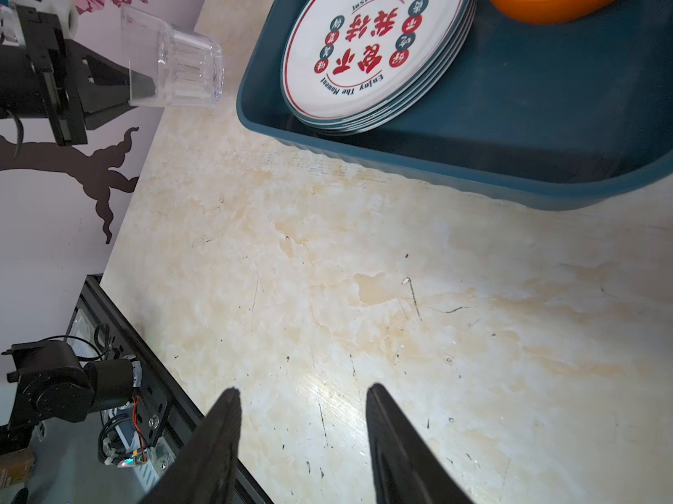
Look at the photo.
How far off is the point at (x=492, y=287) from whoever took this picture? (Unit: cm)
23.2 cm.
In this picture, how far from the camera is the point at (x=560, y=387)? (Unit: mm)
206 mm.
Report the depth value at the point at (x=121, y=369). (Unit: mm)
372 mm.
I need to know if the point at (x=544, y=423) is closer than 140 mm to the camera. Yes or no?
No.
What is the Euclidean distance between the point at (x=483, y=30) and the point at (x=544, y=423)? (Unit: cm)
29.3 cm.
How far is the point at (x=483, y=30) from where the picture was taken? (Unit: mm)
262 mm.
